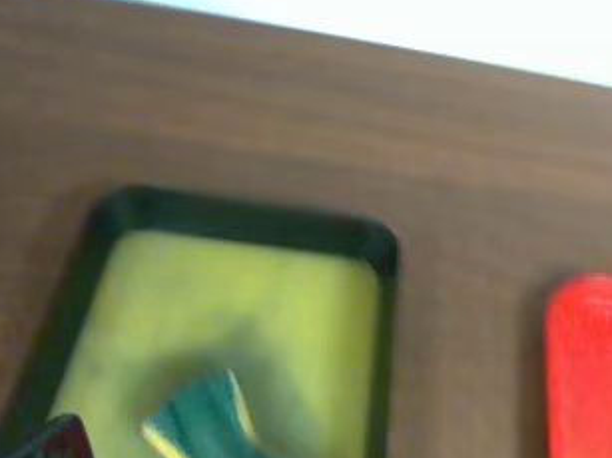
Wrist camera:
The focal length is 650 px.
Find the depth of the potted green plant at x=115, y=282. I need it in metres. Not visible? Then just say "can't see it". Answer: can't see it
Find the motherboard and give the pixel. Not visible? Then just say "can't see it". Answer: can't see it
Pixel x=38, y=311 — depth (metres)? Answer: approximately 0.424 m
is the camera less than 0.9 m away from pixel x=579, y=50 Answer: yes
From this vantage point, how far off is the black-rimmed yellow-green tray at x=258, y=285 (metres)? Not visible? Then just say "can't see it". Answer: approximately 0.434 m
